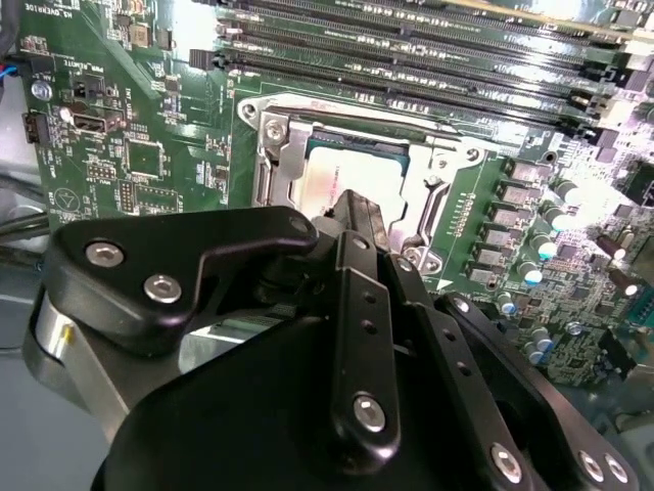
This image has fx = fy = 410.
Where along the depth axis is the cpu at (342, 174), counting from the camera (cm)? Approx. 17.0 cm.
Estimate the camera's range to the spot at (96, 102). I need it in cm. Approx. 16.8 cm.
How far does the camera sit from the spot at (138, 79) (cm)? Approx. 16.5 cm.
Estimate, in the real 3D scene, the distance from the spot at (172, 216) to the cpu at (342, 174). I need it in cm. Approx. 9.1 cm.
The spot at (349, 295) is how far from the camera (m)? Approx. 0.092 m.
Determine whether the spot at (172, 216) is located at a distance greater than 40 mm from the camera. Yes.
